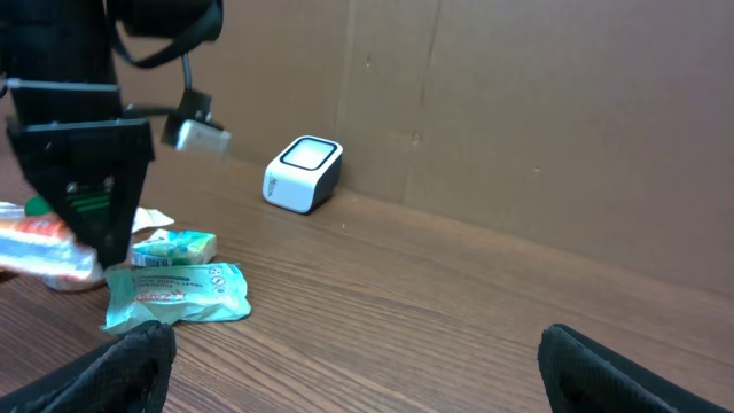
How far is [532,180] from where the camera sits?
55.4 cm

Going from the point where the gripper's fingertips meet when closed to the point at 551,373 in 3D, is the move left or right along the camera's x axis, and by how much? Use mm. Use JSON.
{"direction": "right", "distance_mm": 47}

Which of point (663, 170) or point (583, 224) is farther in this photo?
point (583, 224)

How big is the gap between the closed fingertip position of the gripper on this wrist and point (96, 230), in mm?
239

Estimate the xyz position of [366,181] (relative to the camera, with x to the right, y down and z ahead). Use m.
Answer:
(0.005, -0.041, 0.673)

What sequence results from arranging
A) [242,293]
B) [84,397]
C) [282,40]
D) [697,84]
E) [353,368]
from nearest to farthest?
1. [84,397]
2. [353,368]
3. [242,293]
4. [697,84]
5. [282,40]

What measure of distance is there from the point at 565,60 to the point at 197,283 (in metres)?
0.52

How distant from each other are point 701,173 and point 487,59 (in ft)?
1.01

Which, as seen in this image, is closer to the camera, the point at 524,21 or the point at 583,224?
the point at 524,21

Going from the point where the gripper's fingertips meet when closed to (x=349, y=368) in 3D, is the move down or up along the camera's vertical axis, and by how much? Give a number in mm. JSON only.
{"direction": "down", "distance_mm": 106}

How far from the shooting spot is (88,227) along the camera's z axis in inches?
9.68

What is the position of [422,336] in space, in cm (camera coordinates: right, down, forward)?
(5.8, 12.9, 36.3)

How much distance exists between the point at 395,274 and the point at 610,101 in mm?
361

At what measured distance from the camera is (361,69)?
0.61 metres

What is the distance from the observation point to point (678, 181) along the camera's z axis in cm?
47.9

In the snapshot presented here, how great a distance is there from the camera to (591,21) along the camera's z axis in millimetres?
465

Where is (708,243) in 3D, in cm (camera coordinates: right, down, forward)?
(45.4, 5.2, 48.6)

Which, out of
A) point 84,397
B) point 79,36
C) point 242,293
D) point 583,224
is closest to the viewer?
point 84,397

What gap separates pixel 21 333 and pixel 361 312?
0.29 metres

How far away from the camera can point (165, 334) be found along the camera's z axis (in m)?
0.09

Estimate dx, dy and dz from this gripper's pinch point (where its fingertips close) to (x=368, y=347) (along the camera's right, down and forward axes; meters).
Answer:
(0.005, 0.096, 0.247)

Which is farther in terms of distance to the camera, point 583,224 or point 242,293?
point 583,224

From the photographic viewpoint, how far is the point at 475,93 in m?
0.55

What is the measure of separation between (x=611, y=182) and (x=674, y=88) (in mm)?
132

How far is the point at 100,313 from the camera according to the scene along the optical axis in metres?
0.34

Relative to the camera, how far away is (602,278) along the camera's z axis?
19.98 inches

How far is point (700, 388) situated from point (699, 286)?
0.22 meters
